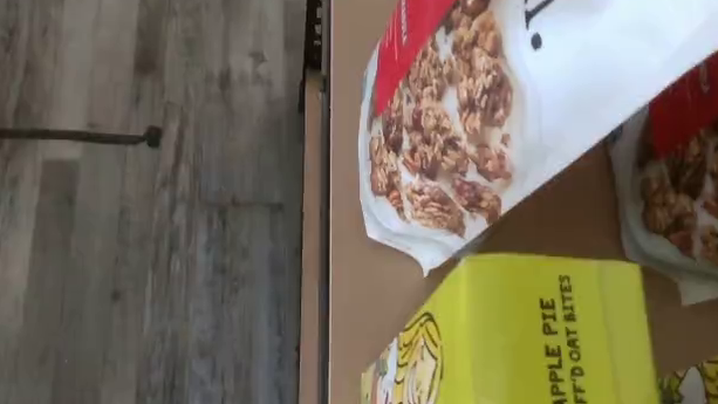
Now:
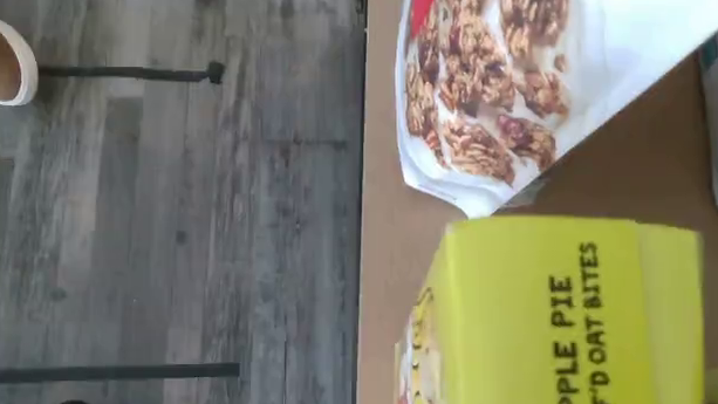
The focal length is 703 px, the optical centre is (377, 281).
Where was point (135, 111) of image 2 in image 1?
[71, 173]
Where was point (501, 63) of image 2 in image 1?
[457, 139]
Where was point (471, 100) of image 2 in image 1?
[431, 166]
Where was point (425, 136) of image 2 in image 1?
[388, 195]
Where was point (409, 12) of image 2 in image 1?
[372, 95]
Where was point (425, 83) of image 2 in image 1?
[389, 152]
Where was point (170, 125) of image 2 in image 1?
[107, 186]
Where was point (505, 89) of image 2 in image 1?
[461, 159]
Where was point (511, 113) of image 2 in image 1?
[465, 177]
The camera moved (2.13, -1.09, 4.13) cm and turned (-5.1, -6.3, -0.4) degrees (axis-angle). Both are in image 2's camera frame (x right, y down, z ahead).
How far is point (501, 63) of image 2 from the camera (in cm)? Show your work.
Match in image 1: (457, 139)
Lens distortion: small
Corrected for the turn = (457, 139) rotated by (5.1, 6.3, 0.4) degrees = (541, 70)
Parallax in x = 541 − 501 = 40 px
Pixels from centre = 541 − 377 = 164 px
Depth = (focal length × move right − pixels from centre × move ahead) ÷ parallax = (703 × 2.13 − 164 × 4.13) ÷ 40 = (1497.39 − 677.32) ÷ 40 = 820.07 ÷ 40 = 20.5 cm
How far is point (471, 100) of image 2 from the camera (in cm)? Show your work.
Match in image 1: (431, 166)
Lens distortion: small
Corrected for the turn = (431, 166) rotated by (5.1, 6.3, 0.4) degrees = (513, 99)
Parallax in x = 513 − 471 = 42 px
Pixels from centre = 513 − 377 = 136 px
Depth = (focal length × move right − pixels from centre × move ahead) ÷ parallax = (703 × 2.13 − 136 × 4.13) ÷ 42 = (1497.39 − 561.68) ÷ 42 = 935.71 ÷ 42 = 22.3 cm
